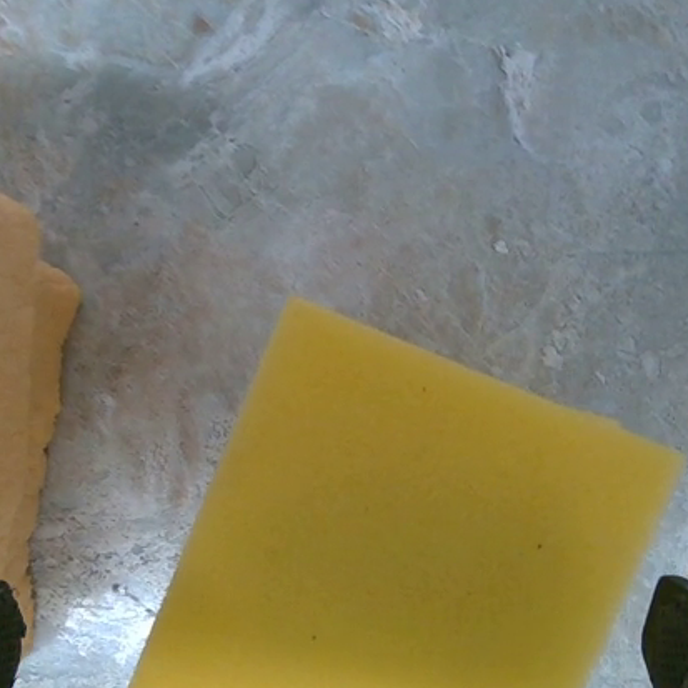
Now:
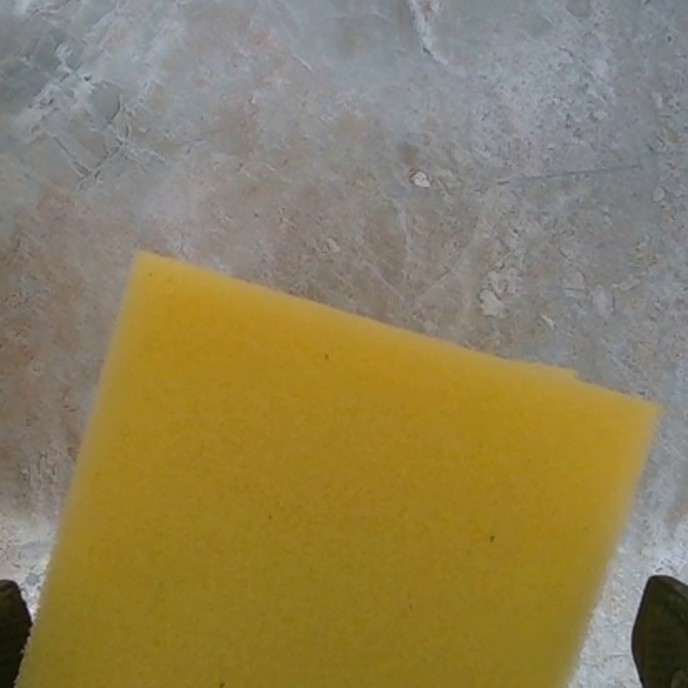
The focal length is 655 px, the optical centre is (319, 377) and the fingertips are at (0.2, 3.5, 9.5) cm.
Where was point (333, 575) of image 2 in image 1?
[414, 557]
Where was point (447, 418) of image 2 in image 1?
[514, 447]
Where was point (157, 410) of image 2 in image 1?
[293, 418]
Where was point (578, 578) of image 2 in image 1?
[605, 591]
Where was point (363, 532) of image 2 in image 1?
[438, 529]
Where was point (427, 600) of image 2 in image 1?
[482, 589]
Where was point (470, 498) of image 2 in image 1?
[526, 510]
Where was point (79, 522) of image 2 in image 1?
[218, 497]
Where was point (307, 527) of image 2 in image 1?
[394, 520]
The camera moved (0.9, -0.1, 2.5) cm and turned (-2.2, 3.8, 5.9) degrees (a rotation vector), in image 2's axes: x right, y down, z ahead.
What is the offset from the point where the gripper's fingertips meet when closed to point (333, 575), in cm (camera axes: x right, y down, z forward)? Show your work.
Match in image 1: (414, 557)
Lens distortion: small
With the camera's turn undone = (414, 557) rotated by (2.2, -3.8, -5.9) degrees = (386, 521)
Shift in y = 521 - 575 = -54 px
Pixels from centre = 521 - 377 = 144 px
Depth = (focal length * move down - pixels from centre * move ahead) / shift = (655 * (-0.1) - 144 * 2.5) / (-54) = (-65.5 - 360) / (-54) = -425.5 / (-54) = 7.9 cm
Right of the camera = (x - centre x) * depth / focal length = (333 - 319) * 7.9 / 655 = 0.2 cm
Down from the camera = (y - centre y) * depth / focal length = (575 - 377) * 7.9 / 655 = 2.4 cm
From the fingertips = (right, down, depth) - fingertips = (0.2, 2.4, 7.9) - (0.2, 3.5, 9.5) = (0.0, -1.1, -1.6) cm
Between the fingers? maybe
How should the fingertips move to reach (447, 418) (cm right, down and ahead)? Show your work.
Match in image 1: (514, 447)
Lens distortion: small
With the camera's turn undone = (514, 447) rotated by (2.2, -3.8, -5.9) degrees = (472, 403)
Shift in x = 472 - 447 = 25 px
Pixels from centre = 472 - 319 = 153 px
Depth = (focal length * move right - pixels from centre * move ahead) / shift = (655 * 0.9 - 153 * 2.5) / 25 = (589.5 - 382.5) / 25 = 207 / 25 = 8.3 cm
Right of the camera = (x - centre x) * depth / focal length = (447 - 319) * 8.3 / 655 = 1.6 cm
Down from the camera = (y - centre y) * depth / focal length = (418 - 377) * 8.3 / 655 = 0.5 cm
From the fingertips = (right, down, depth) - fingertips = (1.6, 0.5, 8.3) - (0.2, 3.5, 9.5) = (1.4, -3.0, -1.2) cm
Between the fingers? no
